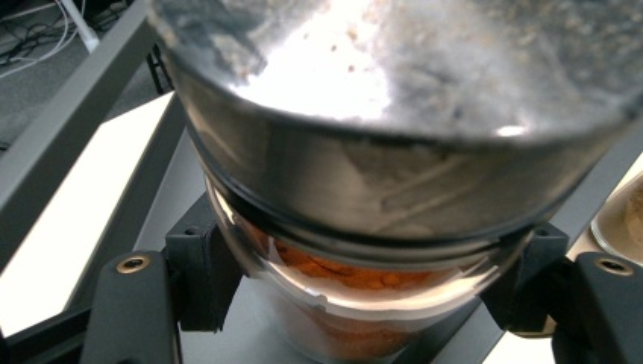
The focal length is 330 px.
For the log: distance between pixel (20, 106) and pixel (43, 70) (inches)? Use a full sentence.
Measured in 3D, the distance from pixel (20, 106) to pixel (43, 70) is 11.2 inches.
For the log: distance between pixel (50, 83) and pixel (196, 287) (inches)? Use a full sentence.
Measured in 3D, the distance from pixel (50, 83) to pixel (196, 287) is 77.6 inches.
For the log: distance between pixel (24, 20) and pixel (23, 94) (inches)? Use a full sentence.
Measured in 3D, the distance from pixel (24, 20) to pixel (23, 94) is 28.0 inches.
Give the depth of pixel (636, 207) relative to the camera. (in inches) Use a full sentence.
The z-distance from the camera to pixel (636, 207) is 9.2 inches.
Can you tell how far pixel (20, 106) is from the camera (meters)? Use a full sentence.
In this image, the depth of pixel (20, 106) is roughly 1.412 meters.
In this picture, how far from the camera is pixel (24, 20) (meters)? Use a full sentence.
In camera coordinates, pixel (24, 20) has a depth of 1.838 meters.
